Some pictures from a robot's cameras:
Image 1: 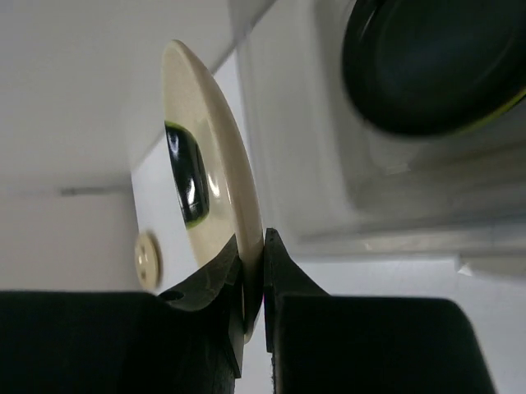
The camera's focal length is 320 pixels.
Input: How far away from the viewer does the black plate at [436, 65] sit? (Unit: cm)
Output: 21.3
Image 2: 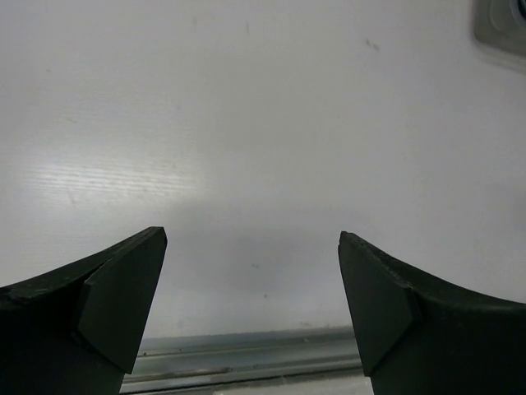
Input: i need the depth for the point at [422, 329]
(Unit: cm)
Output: 7.1
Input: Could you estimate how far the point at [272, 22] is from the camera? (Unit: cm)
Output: 40.8
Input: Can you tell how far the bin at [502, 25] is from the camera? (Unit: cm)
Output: 49.6
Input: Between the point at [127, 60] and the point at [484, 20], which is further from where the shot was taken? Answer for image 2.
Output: point at [484, 20]
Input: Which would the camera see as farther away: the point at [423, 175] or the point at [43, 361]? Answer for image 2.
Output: point at [423, 175]
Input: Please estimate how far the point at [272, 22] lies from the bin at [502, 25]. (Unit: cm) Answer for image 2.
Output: 37.3
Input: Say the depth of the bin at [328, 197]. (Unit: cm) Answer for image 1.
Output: 35.2
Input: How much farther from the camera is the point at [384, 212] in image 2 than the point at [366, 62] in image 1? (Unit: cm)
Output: 19.2
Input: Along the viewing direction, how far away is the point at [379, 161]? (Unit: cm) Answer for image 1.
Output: 30.1
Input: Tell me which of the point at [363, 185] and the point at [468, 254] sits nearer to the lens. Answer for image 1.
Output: point at [468, 254]
